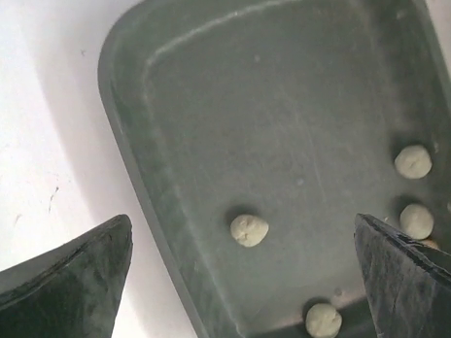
How much more must the gripper move forward for its fingers to be level with the dark grey tray at (267, 86)?
[A] 9 centimeters
[B] 20 centimeters
[C] 44 centimeters
[D] 4 centimeters
Answer: B
Would you say the dark grey tray at (267, 86) is left or right of the gripper?
[A] right
[B] left
Answer: A
